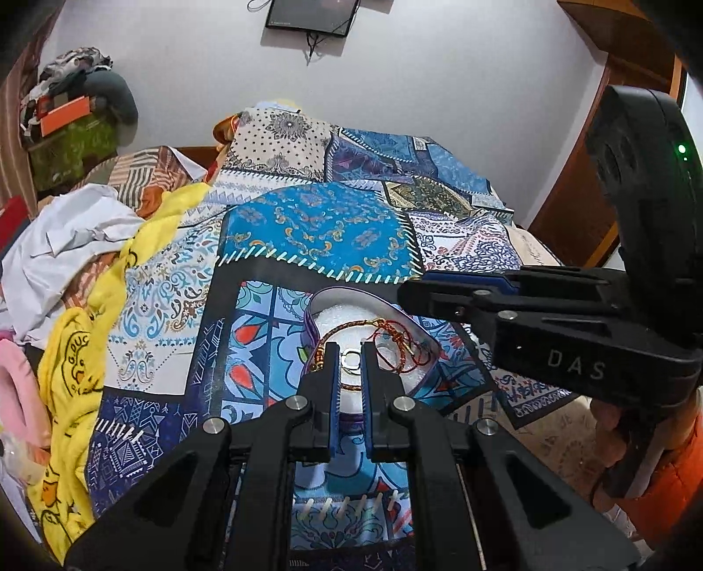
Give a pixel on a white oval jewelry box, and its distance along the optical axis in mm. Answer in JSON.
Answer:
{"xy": [338, 309], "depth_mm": 204}

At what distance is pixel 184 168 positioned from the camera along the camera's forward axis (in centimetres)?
71.1

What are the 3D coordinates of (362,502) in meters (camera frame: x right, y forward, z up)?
(0.006, 0.115, -0.124)

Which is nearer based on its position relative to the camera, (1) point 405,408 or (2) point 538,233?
(1) point 405,408

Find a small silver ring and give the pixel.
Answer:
[350,357]

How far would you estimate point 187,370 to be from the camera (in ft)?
0.545

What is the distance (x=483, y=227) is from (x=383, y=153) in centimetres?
49.6

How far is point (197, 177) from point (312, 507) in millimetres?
934

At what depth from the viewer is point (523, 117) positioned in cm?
130.9

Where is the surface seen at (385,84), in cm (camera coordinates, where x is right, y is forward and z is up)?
(17.3, 115.0, 105.7)

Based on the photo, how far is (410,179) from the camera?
0.527m

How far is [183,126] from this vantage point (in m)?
1.072

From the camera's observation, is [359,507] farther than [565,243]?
No

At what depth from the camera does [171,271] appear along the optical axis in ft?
0.690

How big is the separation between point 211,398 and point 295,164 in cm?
48.6

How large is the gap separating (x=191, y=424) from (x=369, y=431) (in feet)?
0.443

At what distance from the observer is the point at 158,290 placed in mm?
203

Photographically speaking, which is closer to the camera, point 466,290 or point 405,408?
point 405,408

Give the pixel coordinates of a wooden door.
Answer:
(589, 175)

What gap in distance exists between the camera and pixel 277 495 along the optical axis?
0.143 feet
